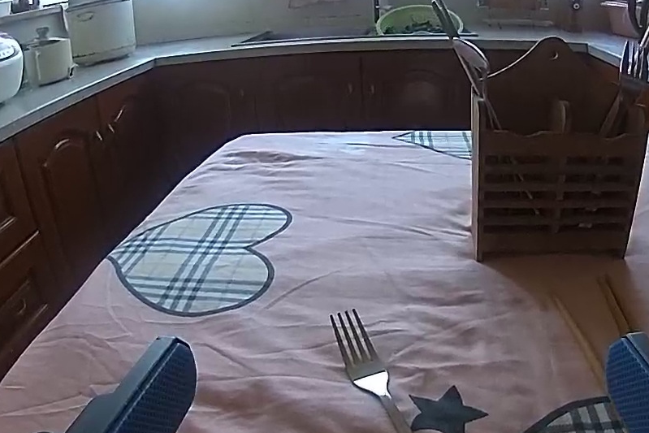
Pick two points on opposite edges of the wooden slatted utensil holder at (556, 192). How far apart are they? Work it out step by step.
Actual size ≈ 19.4 cm
Opposite edges: (549, 36), (556, 253)
Size in pixels = sqrt((556 - 549)^2 + (253 - 36)^2) = 217 px
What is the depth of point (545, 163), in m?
0.400
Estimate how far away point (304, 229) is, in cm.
49.3
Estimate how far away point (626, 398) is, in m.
0.095
